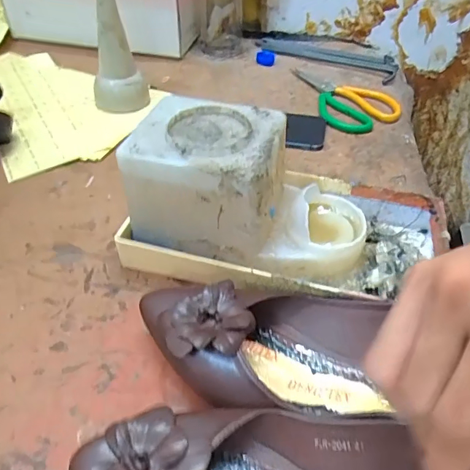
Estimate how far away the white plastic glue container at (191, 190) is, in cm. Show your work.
Edge pixels: (200, 99), (200, 255)
Real size ≈ 13.4 cm
Size in the image = 255 − 99 = 156 px
Focal length ≈ 440 px
Depth = focal length × real size ÷ size in the image = 440 × 13.4 ÷ 156 = 37.8 cm
